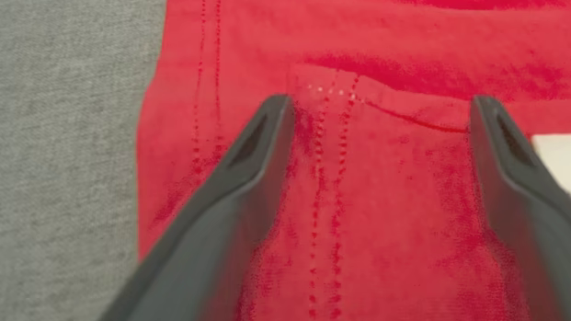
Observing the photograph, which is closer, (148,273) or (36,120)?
(148,273)

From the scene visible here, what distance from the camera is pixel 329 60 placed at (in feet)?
0.425

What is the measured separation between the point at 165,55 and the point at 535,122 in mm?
111

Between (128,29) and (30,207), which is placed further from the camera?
(128,29)

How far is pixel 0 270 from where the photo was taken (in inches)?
4.73

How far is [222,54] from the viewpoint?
143mm

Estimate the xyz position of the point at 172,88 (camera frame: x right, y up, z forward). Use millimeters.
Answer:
(-32, 21, 136)

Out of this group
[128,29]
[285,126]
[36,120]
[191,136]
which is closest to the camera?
[285,126]

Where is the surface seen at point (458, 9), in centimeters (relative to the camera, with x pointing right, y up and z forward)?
(5.9, 5.1, 14.2)

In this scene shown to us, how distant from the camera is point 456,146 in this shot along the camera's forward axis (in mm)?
104

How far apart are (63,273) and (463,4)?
5.39 inches

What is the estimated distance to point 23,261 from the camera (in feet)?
0.396

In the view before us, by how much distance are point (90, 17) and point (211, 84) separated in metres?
0.071

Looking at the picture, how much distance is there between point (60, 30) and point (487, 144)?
155 mm

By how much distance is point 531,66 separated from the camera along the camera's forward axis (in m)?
0.112

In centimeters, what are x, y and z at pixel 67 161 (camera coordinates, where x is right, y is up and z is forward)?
(-5.9, 0.1, 13.5)

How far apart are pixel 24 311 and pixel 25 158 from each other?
0.044m

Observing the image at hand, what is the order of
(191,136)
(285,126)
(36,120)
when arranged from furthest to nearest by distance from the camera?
1. (36,120)
2. (191,136)
3. (285,126)

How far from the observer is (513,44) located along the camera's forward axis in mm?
116

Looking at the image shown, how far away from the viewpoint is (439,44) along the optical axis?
123mm

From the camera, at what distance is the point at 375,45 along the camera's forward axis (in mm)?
128

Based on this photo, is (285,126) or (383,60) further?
(383,60)

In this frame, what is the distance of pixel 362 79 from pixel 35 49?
0.388ft
